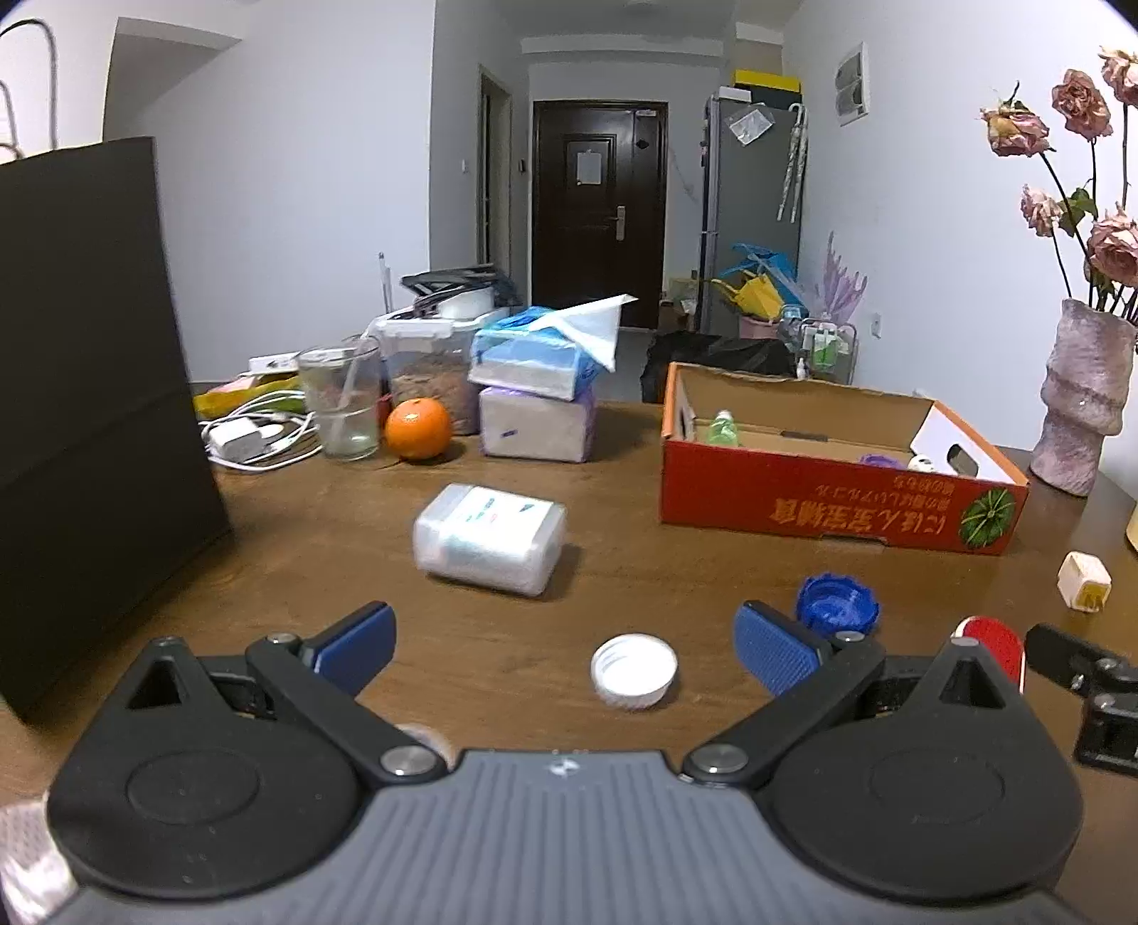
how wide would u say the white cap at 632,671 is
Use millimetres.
45 mm
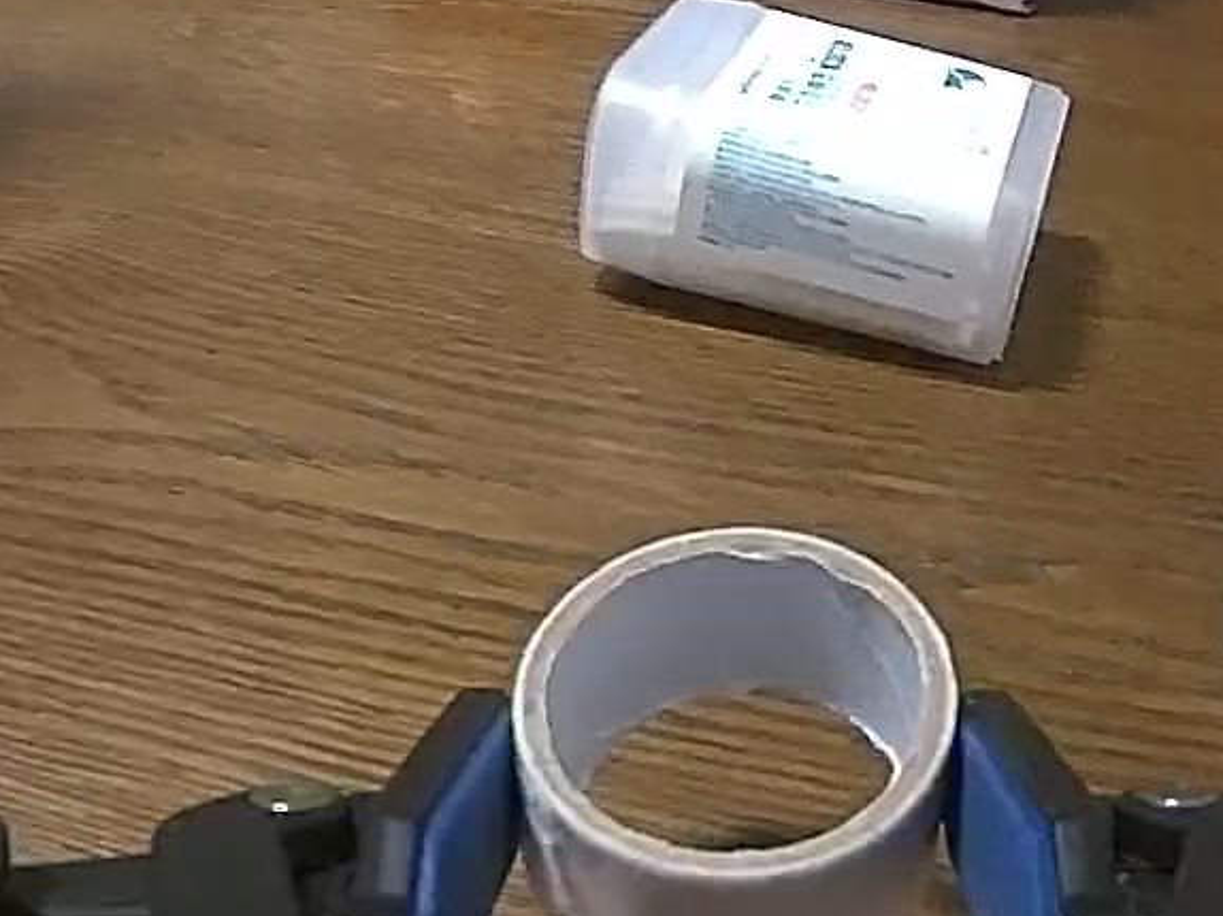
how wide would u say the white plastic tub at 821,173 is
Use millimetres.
84 mm
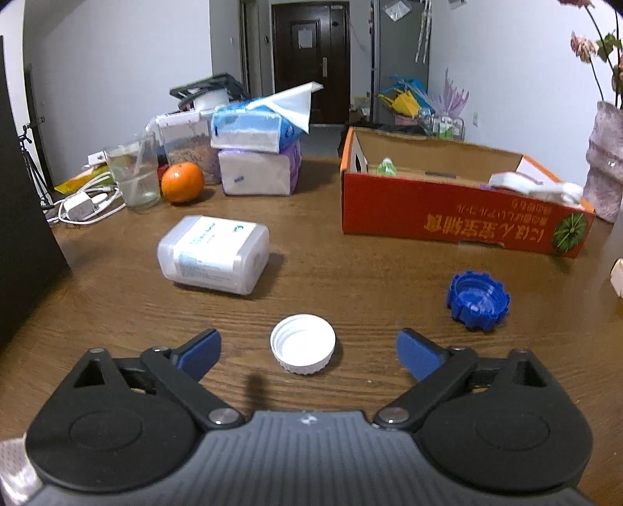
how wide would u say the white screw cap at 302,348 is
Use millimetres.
42 mm
